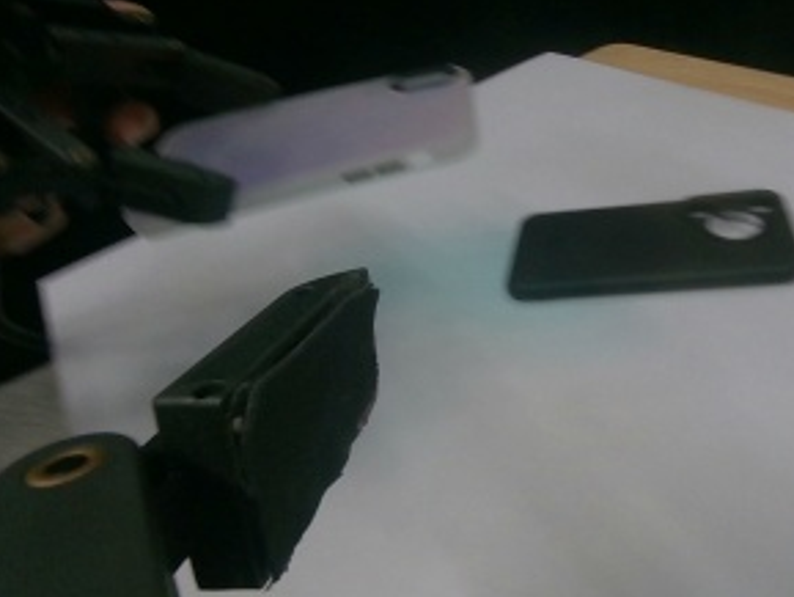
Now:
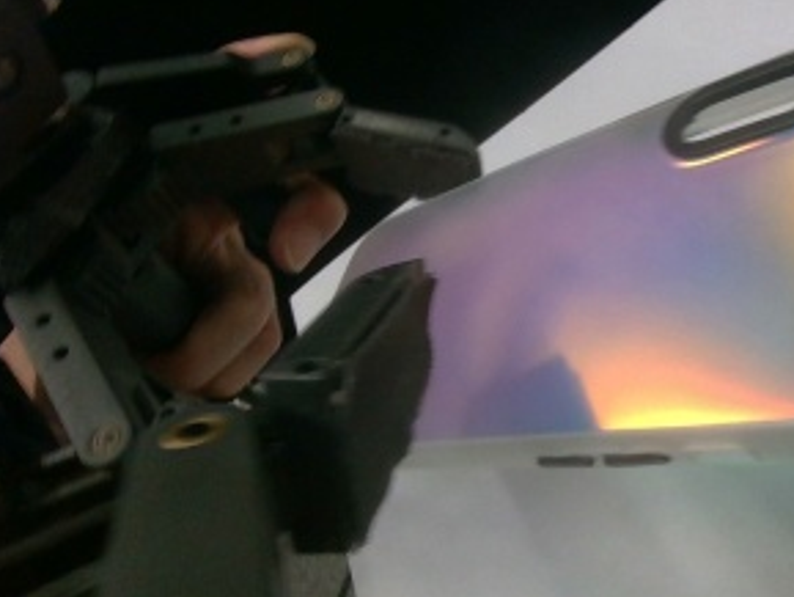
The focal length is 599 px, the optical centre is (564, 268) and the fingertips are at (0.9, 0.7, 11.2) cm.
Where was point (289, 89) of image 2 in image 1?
[148, 33]
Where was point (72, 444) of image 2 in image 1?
out of view
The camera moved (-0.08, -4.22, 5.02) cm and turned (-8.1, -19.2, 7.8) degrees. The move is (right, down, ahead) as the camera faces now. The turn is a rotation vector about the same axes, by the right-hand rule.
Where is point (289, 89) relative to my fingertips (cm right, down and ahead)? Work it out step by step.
Same point in image 1: (148, 33)
Lens distortion: small
Without the rotation = (148, 33) rotated by (8.1, 19.2, -7.8) degrees = (354, 18)
Parallax in y = 18 - 89 = -71 px
Pixels from centre = 18 - 268 = -250 px
Depth = (focal length * move down - pixels from centre * move ahead) / parallax = (599 * (-4.22) - (-250) * 5.02) / (-71) = (-2527.78 - (-1255)) / (-71) = -1272.78 / (-71) = 17.9 cm
Right of the camera = (x - centre x) * depth / focal length = (289 - 564) * 17.9 / 599 = -8.2 cm
Down from the camera = (y - centre y) * depth / focal length = (89 - 268) * 17.9 / 599 = -5.3 cm
Offset = (right, down, depth) - fingertips = (-8.2, -5.3, 17.9) - (0.9, 0.7, 11.2) = (-9.1, -6.0, 6.7) cm
If I closed now, would that point be between the fingertips? no
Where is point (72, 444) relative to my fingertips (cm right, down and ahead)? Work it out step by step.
Same point in image 1: out of view, so can't triangulate
Depth by eye ~ 11.3 cm
Right of the camera = (x - centre x) * depth / focal length = (72 - 564) * 11.3 / 599 = -9.3 cm
Down from the camera = (y - centre y) * depth / focal length = (444 - 268) * 11.3 / 599 = 3.3 cm
Offset = (right, down, depth) - fingertips = (-9.3, 3.3, 11.3) - (0.9, 0.7, 11.2) = (-10.2, 2.6, 0.1) cm
If I closed now, would that point be between the fingertips? no
